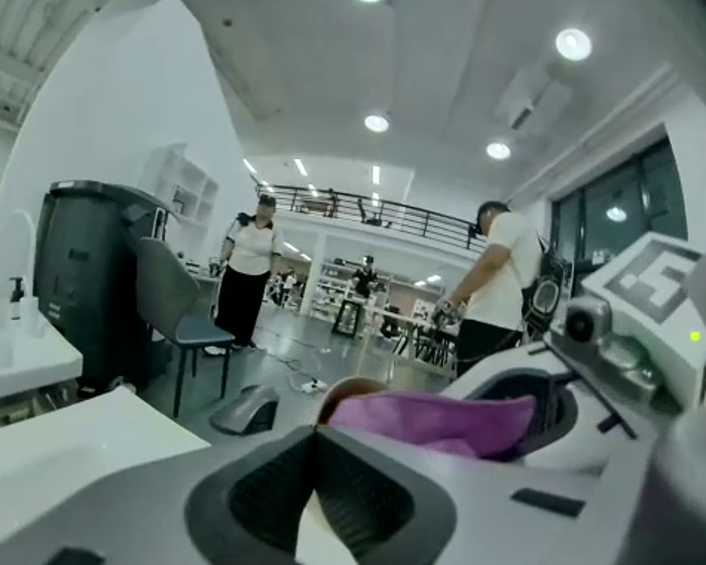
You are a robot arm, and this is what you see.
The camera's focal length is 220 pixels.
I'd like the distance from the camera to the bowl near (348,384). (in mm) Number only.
138
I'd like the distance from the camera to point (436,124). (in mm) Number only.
4253
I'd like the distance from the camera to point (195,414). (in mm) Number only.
789
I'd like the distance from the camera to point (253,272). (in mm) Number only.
1815
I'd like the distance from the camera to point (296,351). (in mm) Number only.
2291
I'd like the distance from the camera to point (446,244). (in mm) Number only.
5049
